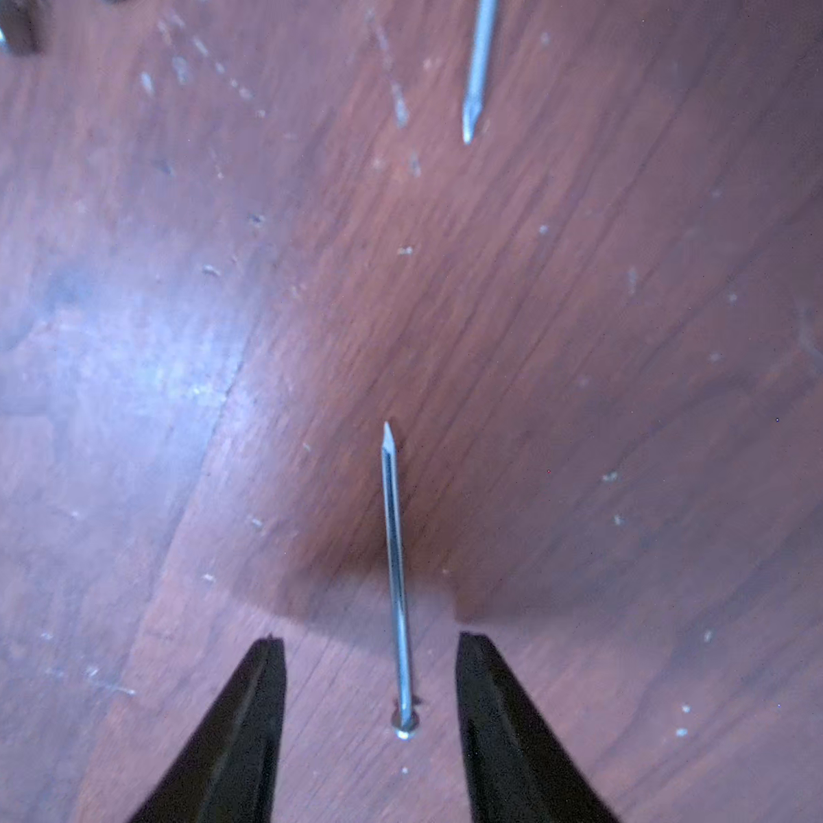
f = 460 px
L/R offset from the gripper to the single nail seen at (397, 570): Right 0.4 cm.
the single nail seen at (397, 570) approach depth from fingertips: 1.1 cm.
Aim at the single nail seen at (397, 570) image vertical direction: Up.
